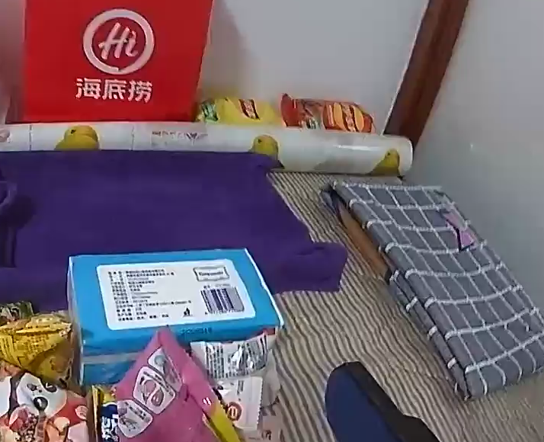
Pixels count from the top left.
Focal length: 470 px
### Please report the distance between the lens and the surface at (158,195). In mm, please.
About 535mm

### So which is further, the surface at (42,125) or the surface at (334,185)?
The surface at (334,185)

### Looking at this photo, what's the depth of the surface at (469,268) in mm?
About 596mm

### Who's farther from the camera here, the surface at (27,146) or the surface at (27,293)?
The surface at (27,146)

### Give me the range from the camera to the surface at (139,168). In mm, please.
About 541mm

### If you measured straight from the surface at (42,125) to the surface at (139,168) with a ruler, what would you get in mm?
About 128mm

### Any idea how far the surface at (334,185) is from the surface at (158,195) in mm?
About 233mm

